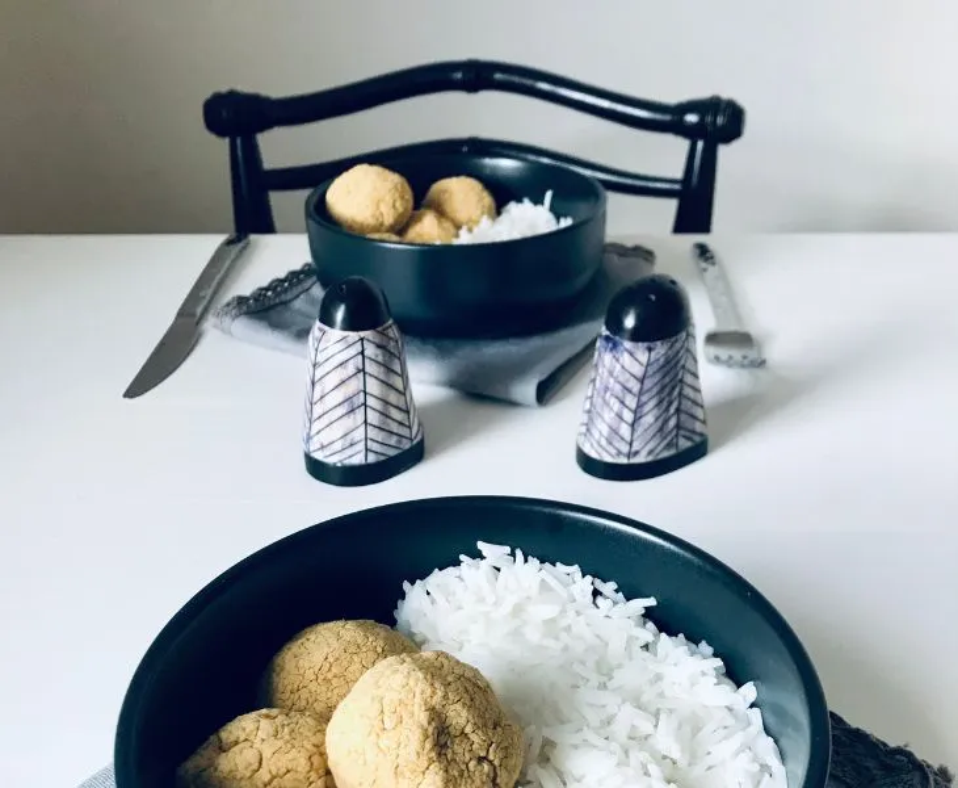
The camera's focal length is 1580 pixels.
Compute the depth of the salt shaker near (358,390) in camera coordinates. Report lengths in inches. Number only.

28.4

Along the viewing direction, how far away is the folded napkin near (452,357) (inches)? Number only.

32.1

Based on this photo, what's the distance between the pepper shaker near (645,386) and the knife near (188,319) (inches)? Number only.

11.6

How far into the scene is the pepper shaker near (645,386), counting from the camera (inches)? Number only.

28.2

Compute the depth of the knife near (188,319) in camera coordinates. Report lengths in inches. Number only.

34.9

i need the depth for the black ceramic dish near (474,268)
Report lengths in inches. Number only.

31.7

